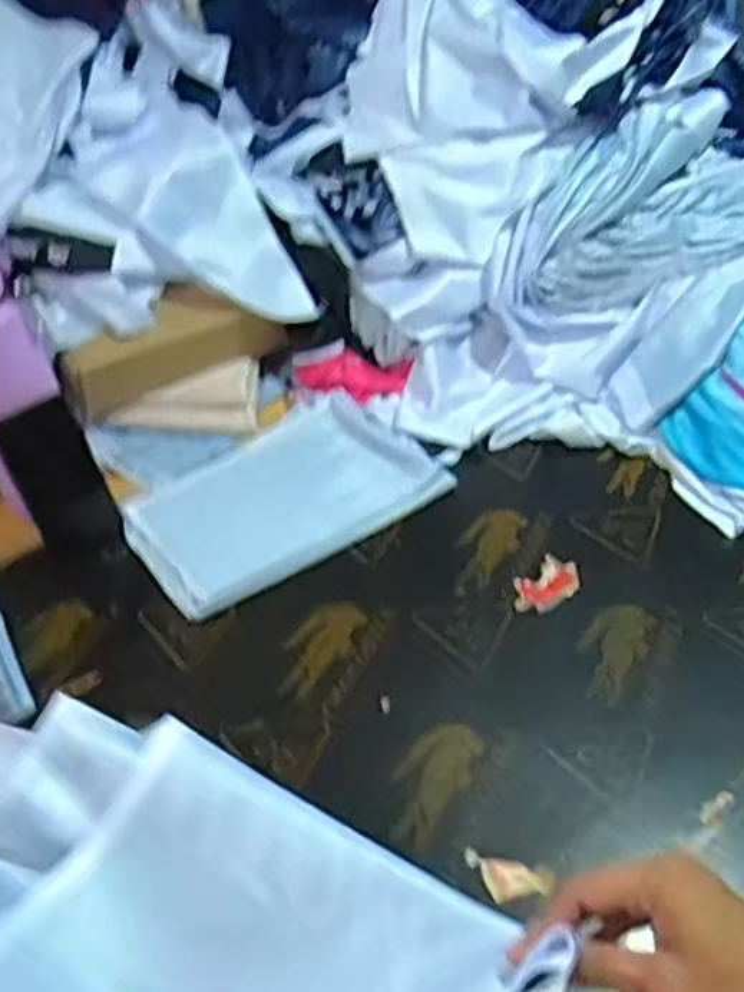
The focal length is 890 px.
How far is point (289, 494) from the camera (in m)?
0.935
